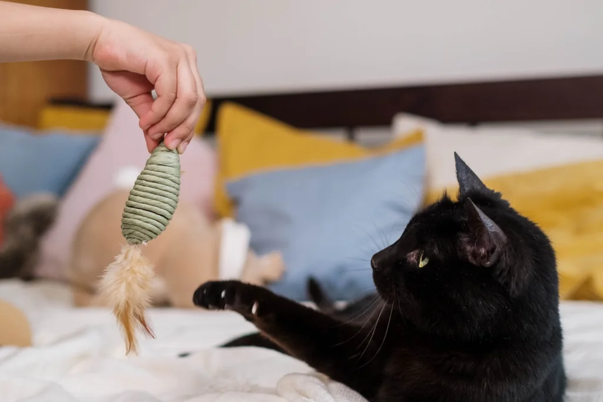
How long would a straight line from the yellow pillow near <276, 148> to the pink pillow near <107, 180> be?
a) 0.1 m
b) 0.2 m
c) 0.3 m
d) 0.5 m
c

